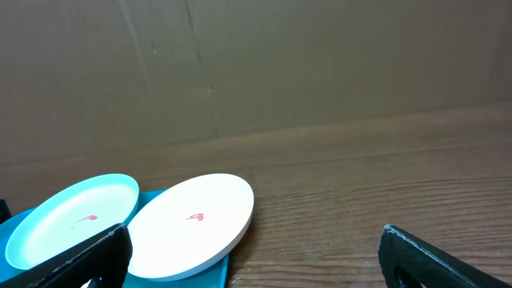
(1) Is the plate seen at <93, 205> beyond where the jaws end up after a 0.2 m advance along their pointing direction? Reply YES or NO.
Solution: YES
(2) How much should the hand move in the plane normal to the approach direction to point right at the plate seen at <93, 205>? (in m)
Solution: left: 0.277 m, then down: 0.209 m
